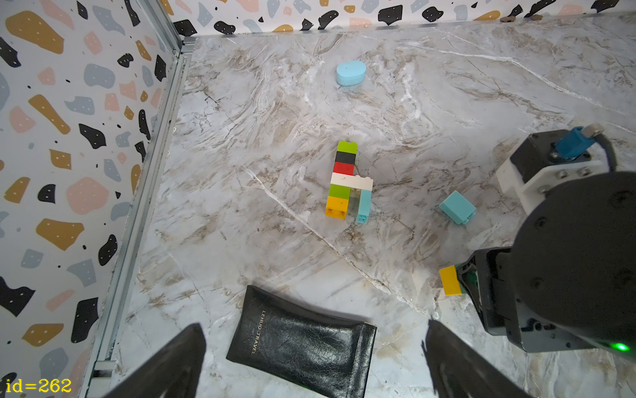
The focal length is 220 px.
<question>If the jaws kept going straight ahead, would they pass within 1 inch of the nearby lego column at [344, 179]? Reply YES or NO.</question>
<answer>NO</answer>
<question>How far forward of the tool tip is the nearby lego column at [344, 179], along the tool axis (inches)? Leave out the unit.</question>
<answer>10.4</answer>
